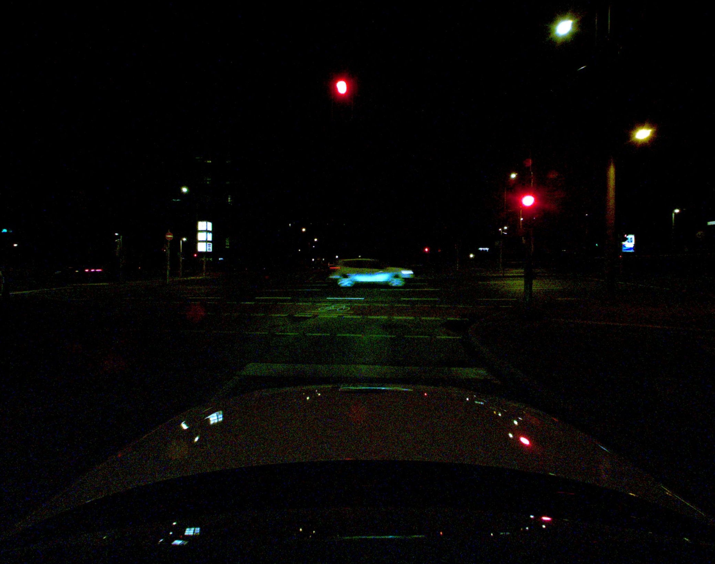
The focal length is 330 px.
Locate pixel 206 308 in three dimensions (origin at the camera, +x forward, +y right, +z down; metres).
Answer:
(10.85, -4.89, 0.84)

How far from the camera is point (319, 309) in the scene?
34.3 feet

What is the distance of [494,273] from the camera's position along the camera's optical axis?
2660cm

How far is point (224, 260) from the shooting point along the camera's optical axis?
54.5m

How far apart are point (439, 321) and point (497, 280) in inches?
548

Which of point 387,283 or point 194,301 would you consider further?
point 387,283

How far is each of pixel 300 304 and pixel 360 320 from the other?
3533 millimetres

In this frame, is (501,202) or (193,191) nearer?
(501,202)

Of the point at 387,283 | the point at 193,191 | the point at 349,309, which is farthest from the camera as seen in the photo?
the point at 193,191

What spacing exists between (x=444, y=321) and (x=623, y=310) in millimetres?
4832

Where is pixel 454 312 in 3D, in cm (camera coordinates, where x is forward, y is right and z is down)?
(1007, 288, 89)

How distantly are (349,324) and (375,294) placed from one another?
675 cm

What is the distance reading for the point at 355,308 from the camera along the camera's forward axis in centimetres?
1072

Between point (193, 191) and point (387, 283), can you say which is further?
point (193, 191)

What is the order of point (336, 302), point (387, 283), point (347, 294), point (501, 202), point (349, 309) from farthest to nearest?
point (501, 202), point (387, 283), point (347, 294), point (336, 302), point (349, 309)

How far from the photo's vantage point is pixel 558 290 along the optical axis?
51.4 feet

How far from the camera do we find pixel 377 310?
10439 millimetres

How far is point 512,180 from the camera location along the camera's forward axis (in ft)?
158

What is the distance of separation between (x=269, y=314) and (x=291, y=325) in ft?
6.13

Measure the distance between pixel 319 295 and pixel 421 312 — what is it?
5.67m

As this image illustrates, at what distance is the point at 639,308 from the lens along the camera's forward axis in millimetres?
9229

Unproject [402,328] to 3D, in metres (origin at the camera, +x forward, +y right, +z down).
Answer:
(7.76, 1.01, 1.04)

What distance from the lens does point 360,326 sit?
7980mm
